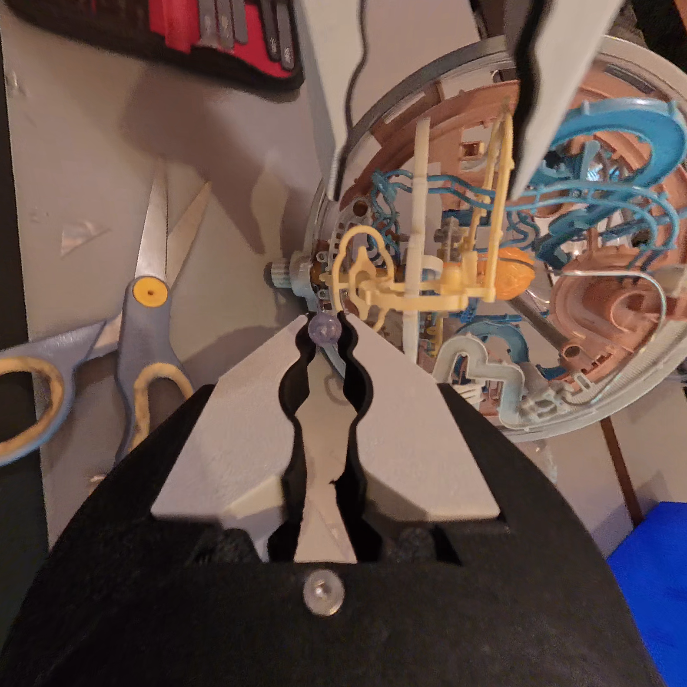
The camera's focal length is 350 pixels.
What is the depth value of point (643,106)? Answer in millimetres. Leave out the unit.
134

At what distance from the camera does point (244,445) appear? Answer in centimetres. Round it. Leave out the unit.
8

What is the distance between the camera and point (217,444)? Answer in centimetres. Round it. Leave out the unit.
7

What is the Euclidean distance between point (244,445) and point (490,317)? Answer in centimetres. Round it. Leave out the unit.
16

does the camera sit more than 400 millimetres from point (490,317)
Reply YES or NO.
NO.

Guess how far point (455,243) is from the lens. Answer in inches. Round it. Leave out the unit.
6

